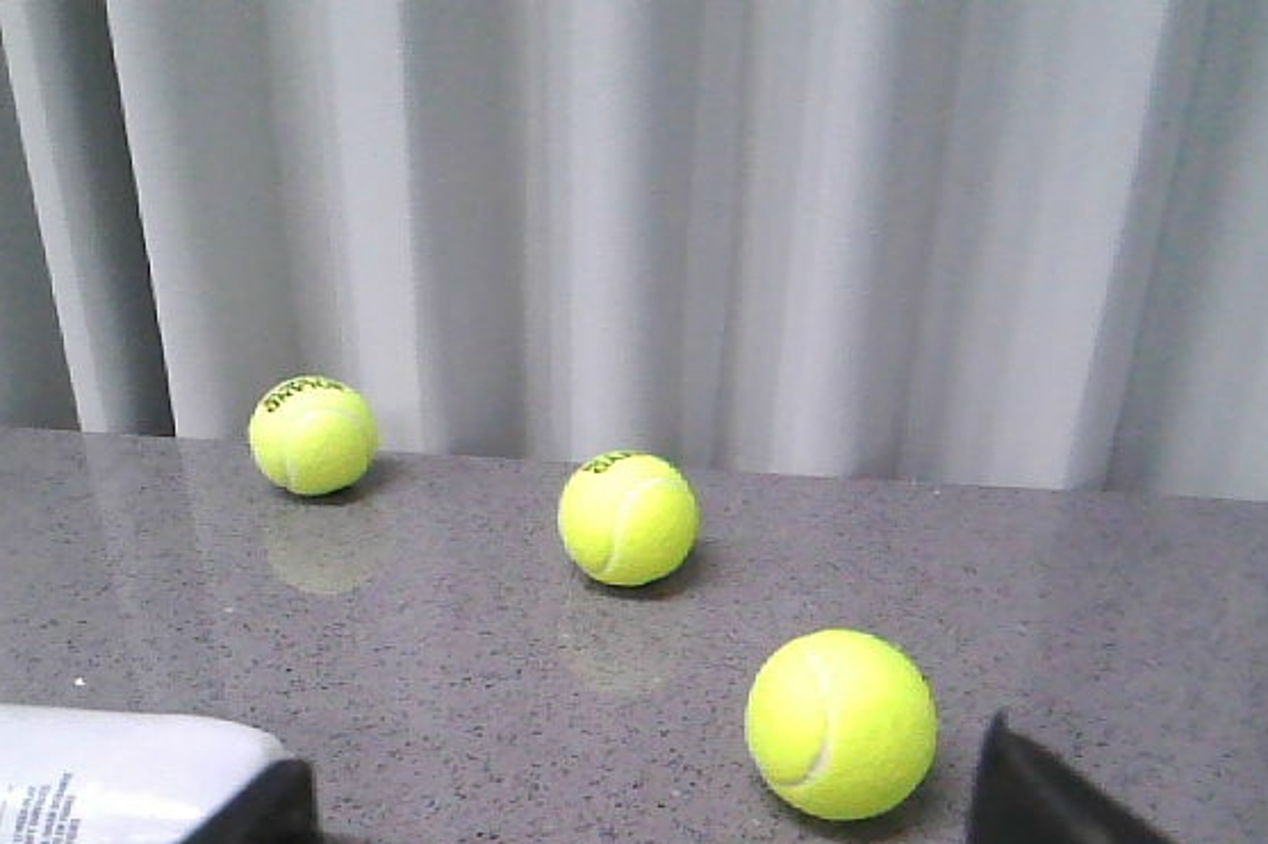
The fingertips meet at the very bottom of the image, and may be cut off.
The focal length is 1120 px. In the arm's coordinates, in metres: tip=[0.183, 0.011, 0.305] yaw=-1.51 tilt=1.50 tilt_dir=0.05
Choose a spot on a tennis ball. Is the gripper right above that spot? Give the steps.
Tennis ball: pixel (843, 710)
Spot straight below the gripper: below the image
Error right in the image ~ 0.072 m
Error up in the image ~ 0.223 m
Image right, in the arm's axes = (cos(yaw), sin(yaw)) = (cos(-1.51), sin(-1.51)) = (0.061, -0.998)
Image up, in the arm's axes = (-sin(yaw), cos(yaw)) = (0.998, 0.061)
Move = error right * image right + error up * image up = 0.072 * (0.061, -0.998) + 0.223 * (0.998, 0.061) = (0.227, -0.058) m
New position = tip + move = (0.183, 0.011) + (0.227, -0.058) = (0.410, -0.047) m
Length of the move = sqrt(0.227**2 + (-0.058)**2) = 0.234 m
Lined up (within 0.02 m)? 0.234 >= 0.02, so no
